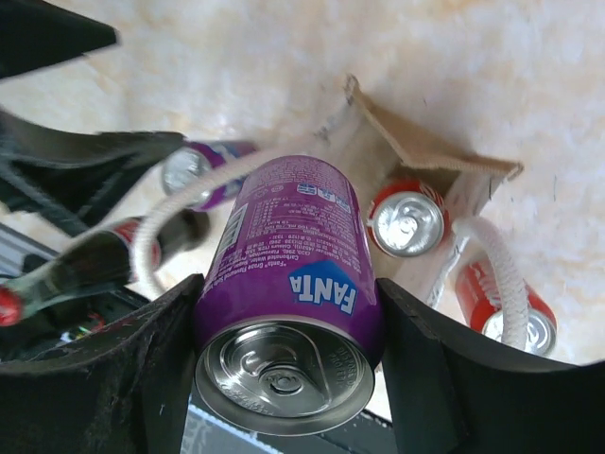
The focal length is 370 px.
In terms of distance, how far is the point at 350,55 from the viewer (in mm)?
378

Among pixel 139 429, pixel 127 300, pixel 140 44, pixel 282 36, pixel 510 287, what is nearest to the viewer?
pixel 139 429

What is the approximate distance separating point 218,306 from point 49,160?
9.9 centimetres

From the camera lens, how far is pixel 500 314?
0.956ft

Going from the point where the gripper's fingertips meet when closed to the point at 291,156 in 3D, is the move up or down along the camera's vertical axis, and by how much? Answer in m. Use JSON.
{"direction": "up", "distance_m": 0.056}

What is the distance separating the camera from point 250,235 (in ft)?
0.409

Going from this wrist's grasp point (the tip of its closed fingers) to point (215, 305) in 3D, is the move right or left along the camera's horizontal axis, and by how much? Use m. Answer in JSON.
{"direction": "left", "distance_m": 0.021}

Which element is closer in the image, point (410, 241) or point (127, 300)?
point (410, 241)

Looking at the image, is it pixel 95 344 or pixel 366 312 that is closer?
pixel 95 344

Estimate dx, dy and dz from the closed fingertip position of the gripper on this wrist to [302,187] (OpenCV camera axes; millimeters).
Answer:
(4, -37, 1)

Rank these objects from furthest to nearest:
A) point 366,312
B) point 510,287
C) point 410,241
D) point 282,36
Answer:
point 282,36, point 410,241, point 510,287, point 366,312

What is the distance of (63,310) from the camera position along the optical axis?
0.482 metres

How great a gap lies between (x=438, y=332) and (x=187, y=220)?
37.3 cm

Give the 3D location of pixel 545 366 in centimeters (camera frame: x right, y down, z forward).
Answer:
(4.2, 2.3, 6.3)

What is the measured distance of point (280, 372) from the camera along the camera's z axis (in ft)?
0.346

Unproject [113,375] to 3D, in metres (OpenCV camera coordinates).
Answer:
(-0.035, 0.027, 0.067)

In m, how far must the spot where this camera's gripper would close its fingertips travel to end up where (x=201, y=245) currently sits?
0.341

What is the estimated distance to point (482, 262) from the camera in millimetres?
379

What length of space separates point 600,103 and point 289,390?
39.4 cm

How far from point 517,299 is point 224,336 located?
0.137 meters

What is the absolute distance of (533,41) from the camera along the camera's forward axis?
33.8 centimetres

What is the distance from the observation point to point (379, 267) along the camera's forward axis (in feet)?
1.371

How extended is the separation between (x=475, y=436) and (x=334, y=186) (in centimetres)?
11.1

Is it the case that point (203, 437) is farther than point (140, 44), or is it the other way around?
point (203, 437)

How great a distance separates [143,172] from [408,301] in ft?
0.575

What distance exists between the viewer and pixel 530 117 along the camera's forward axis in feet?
1.157

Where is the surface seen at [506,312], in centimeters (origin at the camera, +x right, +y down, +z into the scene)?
(9.4, 3.8, 17.0)
